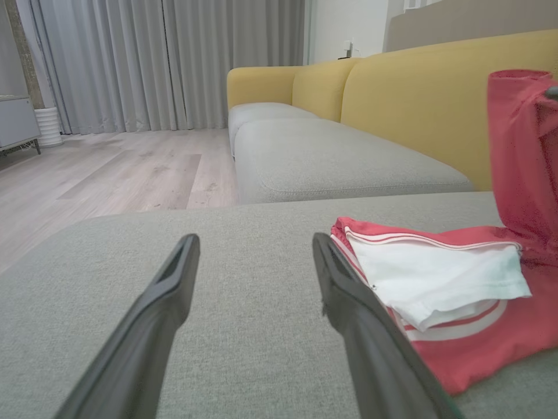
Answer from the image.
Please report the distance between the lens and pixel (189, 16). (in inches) 121 inches
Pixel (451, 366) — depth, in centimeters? 19 centimeters
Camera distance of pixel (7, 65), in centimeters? 232 centimeters
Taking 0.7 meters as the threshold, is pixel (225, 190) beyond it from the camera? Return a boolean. true
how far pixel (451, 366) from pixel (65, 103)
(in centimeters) 418 centimeters
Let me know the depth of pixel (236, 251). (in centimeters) 32 centimeters
